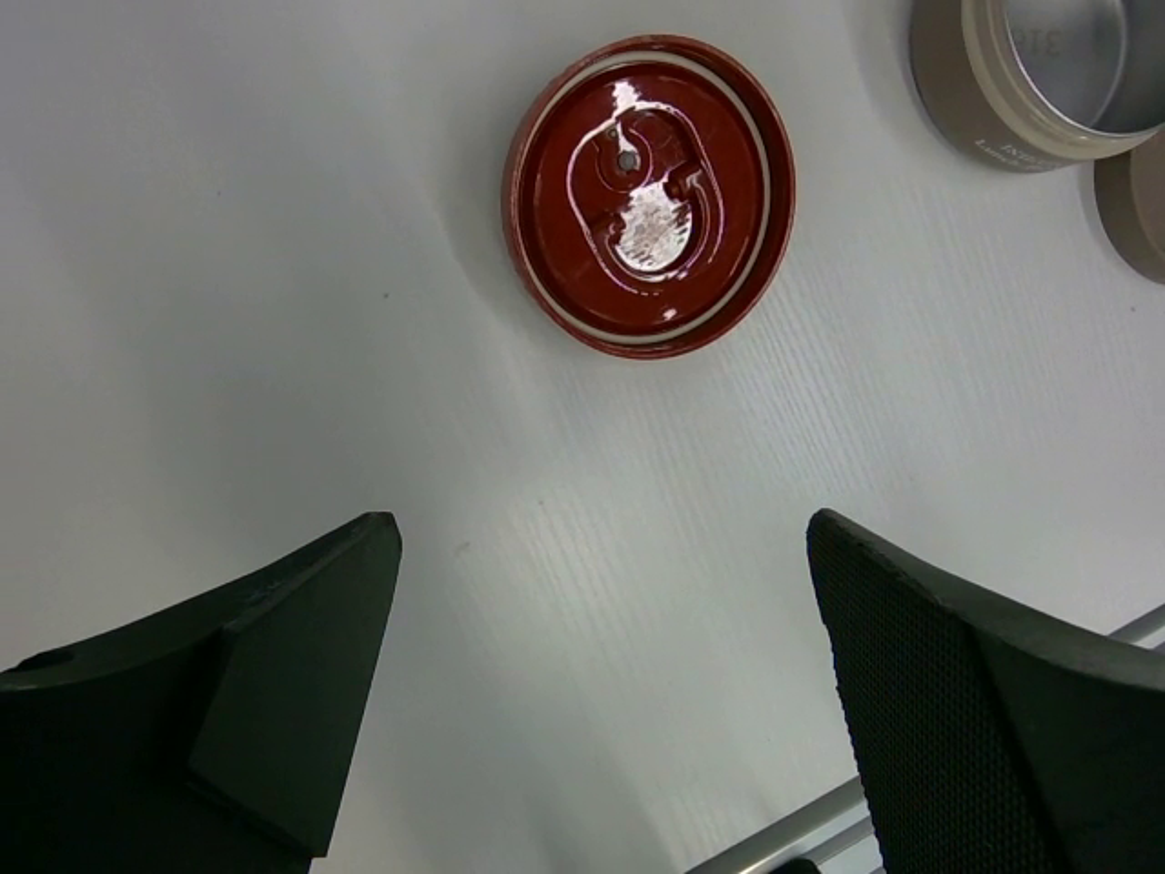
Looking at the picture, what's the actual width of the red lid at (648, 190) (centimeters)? around 11.5 centimeters
